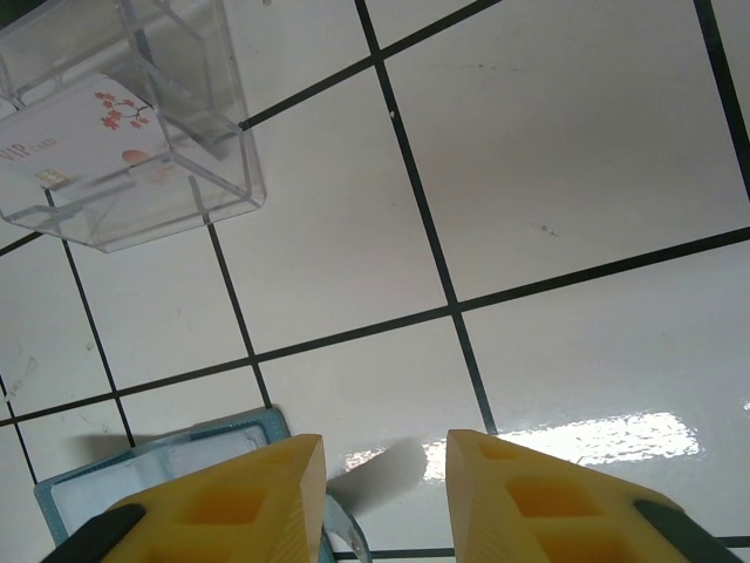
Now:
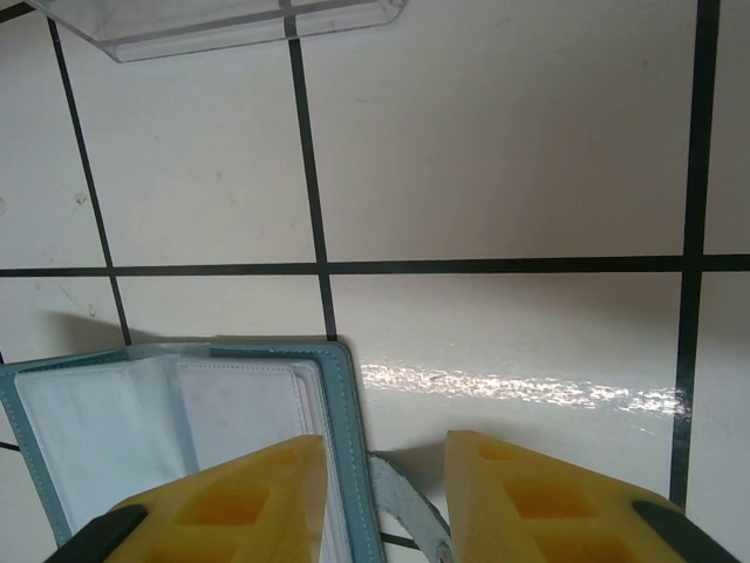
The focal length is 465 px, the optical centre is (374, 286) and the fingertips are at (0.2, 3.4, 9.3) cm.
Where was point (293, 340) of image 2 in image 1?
[244, 415]
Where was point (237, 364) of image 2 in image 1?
[208, 440]
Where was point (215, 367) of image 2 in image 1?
[194, 447]
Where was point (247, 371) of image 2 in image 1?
[215, 443]
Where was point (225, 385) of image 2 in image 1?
[202, 458]
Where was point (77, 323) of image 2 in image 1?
[94, 439]
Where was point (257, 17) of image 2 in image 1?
[186, 217]
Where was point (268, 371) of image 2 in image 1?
[229, 440]
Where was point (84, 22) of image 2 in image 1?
[81, 235]
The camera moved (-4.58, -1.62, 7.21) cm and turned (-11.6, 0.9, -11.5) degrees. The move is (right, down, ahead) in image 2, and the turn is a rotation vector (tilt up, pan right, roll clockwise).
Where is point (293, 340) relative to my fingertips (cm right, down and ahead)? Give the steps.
Same point in image 1: (244, 415)
Lens distortion: small
Corrected for the turn = (244, 415) rotated by (11.6, -0.9, 11.5) degrees = (227, 291)
Parallax in x = 227 - 293 = -66 px
Pixels from centre = 227 - 374 = -147 px
Depth = (focal length × move right - pixels from centre × move ahead) / parallax = (465 × (-4.58) - (-147) × 7.21) / (-66) = (-2129.7 - (-1059.87)) / (-66) = -1069.83 / (-66) = 16.2 cm
Right of the camera = (x - centre x) × depth / focal length = (293 - 374) × 16.2 / 465 = -2.8 cm
Down from the camera = (y - centre y) × depth / focal length = (340 - 286) × 16.2 / 465 = 1.9 cm
Offset = (right, down, depth) - fingertips = (-2.8, 1.9, 16.2) - (0.2, 3.4, 9.3) = (-3.0, -1.5, 6.9) cm
Between the fingers? no
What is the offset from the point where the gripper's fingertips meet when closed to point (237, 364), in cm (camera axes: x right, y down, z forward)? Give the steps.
Same point in image 1: (208, 440)
Lens distortion: small
Corrected for the turn = (208, 440) rotated by (11.6, -0.9, 11.5) degrees = (189, 307)
Parallax in y = 307 - 364 = -57 px
Pixels from centre = 307 - 286 = 21 px
Depth = (focal length × move down - pixels from centre × move ahead) / parallax = (465 × (-1.62) - 21 × 7.21) / (-57) = (-753.3 - 151.41) / (-57) = -904.71 / (-57) = 15.9 cm
Right of the camera = (x - centre x) × depth / focal length = (237 - 374) × 15.9 / 465 = -4.7 cm
Down from the camera = (y - centre y) × depth / focal length = (364 - 286) × 15.9 / 465 = 2.7 cm
Offset = (right, down, depth) - fingertips = (-4.7, 2.7, 15.9) - (0.2, 3.4, 9.3) = (-4.9, -0.7, 6.6) cm
Between the fingers? no
